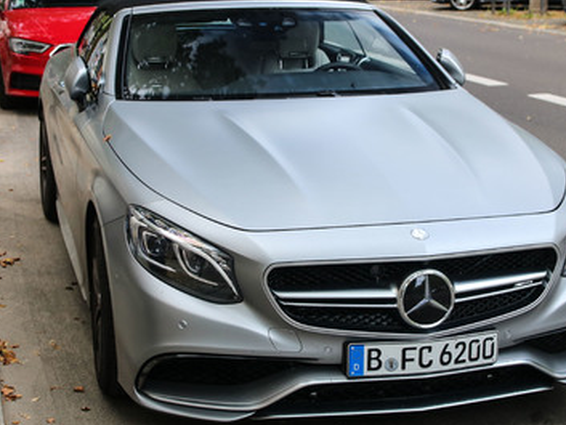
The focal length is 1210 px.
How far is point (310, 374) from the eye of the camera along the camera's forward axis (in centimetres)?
397

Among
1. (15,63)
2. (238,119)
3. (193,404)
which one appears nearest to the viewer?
(193,404)

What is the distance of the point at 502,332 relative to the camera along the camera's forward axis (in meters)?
4.10

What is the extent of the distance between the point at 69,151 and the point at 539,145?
2164 millimetres

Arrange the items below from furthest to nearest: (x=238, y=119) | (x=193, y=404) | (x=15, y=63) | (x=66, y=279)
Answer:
(x=15, y=63) → (x=66, y=279) → (x=238, y=119) → (x=193, y=404)

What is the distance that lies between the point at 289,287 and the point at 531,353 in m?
0.91

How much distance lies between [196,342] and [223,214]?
0.44 meters

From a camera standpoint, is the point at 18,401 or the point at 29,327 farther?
the point at 29,327

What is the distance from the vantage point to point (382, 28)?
613 centimetres

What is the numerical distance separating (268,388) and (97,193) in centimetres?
113

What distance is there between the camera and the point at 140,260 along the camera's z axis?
4.09 metres

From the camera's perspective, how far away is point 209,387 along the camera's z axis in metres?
4.07

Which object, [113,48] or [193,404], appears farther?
[113,48]

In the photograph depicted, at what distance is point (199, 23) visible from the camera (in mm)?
5870

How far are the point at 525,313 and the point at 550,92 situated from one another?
34.4 ft

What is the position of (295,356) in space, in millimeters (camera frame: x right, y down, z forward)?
(42, 471, 3944)

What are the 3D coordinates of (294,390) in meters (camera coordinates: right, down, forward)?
(0.04, 0.58, 3.94)

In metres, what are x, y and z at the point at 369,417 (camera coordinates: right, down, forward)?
(0.32, 0.76, 4.50)

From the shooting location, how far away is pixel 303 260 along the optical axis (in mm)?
3906

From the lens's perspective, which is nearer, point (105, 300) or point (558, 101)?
point (105, 300)

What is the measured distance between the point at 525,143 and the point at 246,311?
1610 millimetres

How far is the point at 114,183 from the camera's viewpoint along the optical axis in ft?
14.6

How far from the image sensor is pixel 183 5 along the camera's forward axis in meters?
6.01
